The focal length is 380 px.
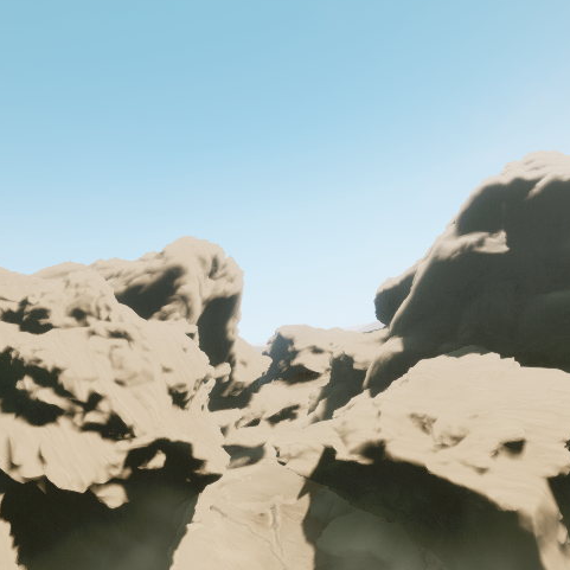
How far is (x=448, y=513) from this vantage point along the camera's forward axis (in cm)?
3225

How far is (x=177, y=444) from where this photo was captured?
40.8 metres

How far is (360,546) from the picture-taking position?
4322 centimetres

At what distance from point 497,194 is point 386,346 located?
37404 millimetres

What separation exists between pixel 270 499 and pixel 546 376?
47.3 m

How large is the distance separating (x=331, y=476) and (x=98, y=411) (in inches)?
1083

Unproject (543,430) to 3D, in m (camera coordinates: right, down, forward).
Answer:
(23.47, 13.30, 33.17)

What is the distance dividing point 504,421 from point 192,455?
105 feet

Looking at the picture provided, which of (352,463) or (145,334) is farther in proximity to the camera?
(145,334)

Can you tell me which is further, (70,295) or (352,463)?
(70,295)

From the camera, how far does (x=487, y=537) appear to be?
2854 centimetres

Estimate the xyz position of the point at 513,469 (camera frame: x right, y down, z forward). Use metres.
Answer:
(19.48, 15.80, 31.09)

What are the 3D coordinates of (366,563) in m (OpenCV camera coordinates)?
(9.71, 33.02, 43.53)

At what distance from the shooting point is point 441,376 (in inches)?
1895

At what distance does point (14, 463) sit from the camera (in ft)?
123

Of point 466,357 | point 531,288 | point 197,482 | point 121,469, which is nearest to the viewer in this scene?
point 121,469

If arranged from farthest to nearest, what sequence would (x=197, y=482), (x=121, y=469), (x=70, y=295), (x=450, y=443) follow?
(x=70, y=295) → (x=197, y=482) → (x=121, y=469) → (x=450, y=443)

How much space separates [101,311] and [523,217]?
72.6 metres

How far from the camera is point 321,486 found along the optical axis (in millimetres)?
63324

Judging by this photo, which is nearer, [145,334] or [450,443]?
[450,443]

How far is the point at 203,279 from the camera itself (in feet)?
259

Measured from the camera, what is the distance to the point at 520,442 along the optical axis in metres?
33.1

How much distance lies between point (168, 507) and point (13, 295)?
129ft
